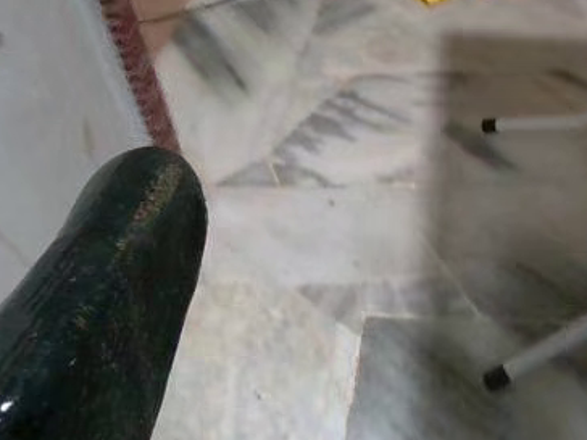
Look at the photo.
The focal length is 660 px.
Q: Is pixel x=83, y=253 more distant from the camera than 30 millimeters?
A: Yes.
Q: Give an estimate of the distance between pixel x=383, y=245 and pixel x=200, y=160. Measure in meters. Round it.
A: Around 0.37 meters.
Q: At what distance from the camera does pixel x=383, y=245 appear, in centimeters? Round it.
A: I'd estimate 102 centimeters.
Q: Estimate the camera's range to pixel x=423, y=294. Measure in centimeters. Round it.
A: 96 centimeters.
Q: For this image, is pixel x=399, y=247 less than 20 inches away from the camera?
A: No.
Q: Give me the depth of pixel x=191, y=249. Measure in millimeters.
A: 98 millimeters.
